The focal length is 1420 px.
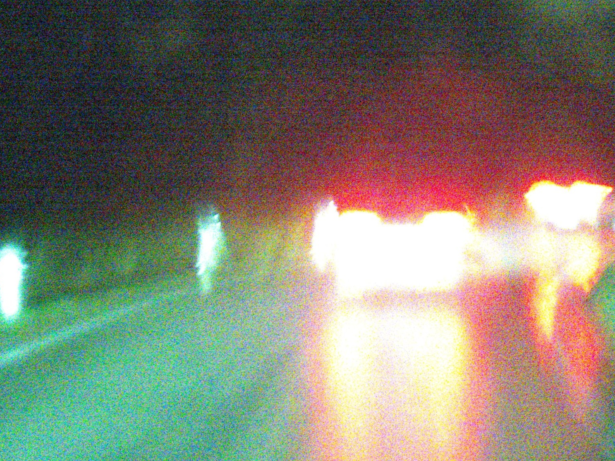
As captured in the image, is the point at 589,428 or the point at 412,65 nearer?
the point at 589,428

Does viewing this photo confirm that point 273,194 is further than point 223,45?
No

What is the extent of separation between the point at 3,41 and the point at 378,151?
2116 cm

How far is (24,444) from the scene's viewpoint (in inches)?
331

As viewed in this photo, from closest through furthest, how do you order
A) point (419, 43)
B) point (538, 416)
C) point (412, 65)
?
point (538, 416)
point (412, 65)
point (419, 43)

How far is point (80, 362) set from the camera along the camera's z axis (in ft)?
40.9

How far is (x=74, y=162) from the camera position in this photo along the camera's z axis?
29.8 meters

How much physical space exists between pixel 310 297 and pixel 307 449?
10.2 m

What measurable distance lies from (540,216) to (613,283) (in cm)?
2117

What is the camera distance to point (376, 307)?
18.6 meters

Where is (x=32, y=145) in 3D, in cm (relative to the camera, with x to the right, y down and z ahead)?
(-525, -161, 2705)

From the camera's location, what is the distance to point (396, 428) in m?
9.12

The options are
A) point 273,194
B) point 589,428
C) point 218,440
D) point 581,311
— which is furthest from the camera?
point 273,194

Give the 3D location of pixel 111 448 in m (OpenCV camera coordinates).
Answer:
(-1.15, 1.27, 8.32)

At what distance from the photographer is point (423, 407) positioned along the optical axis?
33.4 ft

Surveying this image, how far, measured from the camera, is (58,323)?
1576 cm

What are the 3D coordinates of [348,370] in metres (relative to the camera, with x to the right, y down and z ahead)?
(0.34, 1.15, 11.75)

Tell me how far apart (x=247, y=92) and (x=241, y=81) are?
0.66m

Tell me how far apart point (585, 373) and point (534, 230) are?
30.0 m

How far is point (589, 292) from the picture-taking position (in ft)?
67.6

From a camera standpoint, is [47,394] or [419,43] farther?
[419,43]

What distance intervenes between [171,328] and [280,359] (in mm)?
2481

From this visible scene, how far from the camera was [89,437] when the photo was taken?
8.65 m
